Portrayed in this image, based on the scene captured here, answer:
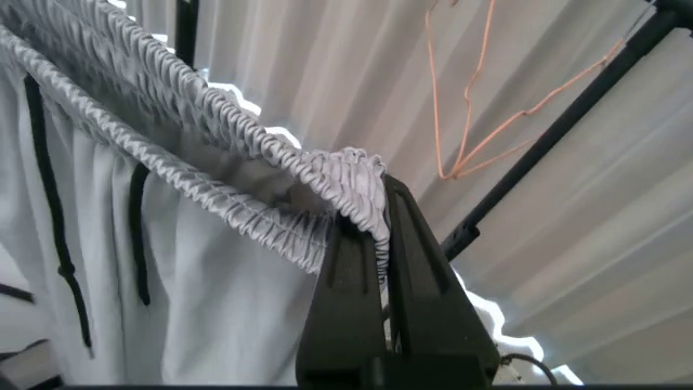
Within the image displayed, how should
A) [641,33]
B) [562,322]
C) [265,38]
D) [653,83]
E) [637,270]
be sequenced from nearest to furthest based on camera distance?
[641,33] < [653,83] < [637,270] < [562,322] < [265,38]

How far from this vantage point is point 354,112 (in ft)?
4.571

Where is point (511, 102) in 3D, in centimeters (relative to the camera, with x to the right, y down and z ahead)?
(51.3, -28.4, 105.4)

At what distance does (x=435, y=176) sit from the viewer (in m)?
1.280

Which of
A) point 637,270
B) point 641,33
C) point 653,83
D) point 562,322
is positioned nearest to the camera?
point 641,33

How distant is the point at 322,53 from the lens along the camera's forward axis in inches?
55.11

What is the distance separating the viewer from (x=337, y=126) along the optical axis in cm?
150.5

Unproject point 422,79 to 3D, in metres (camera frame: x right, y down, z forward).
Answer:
(0.276, -0.402, 1.205)

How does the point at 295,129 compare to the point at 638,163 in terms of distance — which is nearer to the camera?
the point at 638,163

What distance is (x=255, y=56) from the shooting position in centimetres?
159.6

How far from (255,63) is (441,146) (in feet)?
3.120

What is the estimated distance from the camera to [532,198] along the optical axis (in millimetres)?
1147

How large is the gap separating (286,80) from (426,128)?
0.677 m

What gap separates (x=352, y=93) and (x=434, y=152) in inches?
15.65

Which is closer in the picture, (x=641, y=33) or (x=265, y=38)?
(x=641, y=33)

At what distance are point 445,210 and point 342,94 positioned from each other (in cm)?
62.1

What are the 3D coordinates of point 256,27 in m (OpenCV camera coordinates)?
(-0.386, -0.742, 1.531)

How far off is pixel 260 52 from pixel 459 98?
0.915m

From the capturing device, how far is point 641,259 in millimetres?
1014

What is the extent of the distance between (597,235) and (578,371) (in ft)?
1.964

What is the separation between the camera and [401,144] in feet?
4.445

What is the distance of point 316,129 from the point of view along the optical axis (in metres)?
1.584
